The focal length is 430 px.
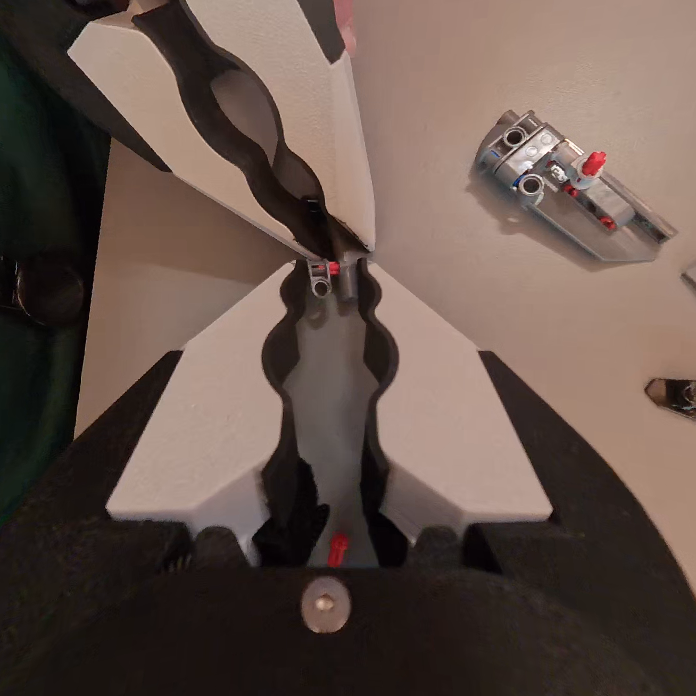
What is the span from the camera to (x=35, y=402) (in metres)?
0.180

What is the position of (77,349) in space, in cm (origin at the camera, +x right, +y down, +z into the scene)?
(-12.4, 0.0, 19.1)

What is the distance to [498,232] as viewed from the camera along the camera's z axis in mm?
153

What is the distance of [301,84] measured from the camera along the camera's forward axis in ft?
0.348

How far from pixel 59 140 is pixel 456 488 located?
0.218 m

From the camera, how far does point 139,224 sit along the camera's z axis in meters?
0.180

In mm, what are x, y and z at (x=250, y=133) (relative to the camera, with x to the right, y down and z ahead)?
(-43, -94, 175)

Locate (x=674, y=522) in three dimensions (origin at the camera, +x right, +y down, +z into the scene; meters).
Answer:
(0.097, 0.051, 0.138)

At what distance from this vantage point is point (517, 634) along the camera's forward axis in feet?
0.169

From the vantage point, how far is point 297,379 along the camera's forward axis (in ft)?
0.533

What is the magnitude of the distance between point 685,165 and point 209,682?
0.186m

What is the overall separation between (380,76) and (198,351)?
142 millimetres

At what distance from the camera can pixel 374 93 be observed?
166 mm

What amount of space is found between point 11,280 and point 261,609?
17.3cm

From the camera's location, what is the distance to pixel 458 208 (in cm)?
15.6

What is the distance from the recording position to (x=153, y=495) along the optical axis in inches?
2.61

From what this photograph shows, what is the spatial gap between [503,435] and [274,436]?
4.0 centimetres
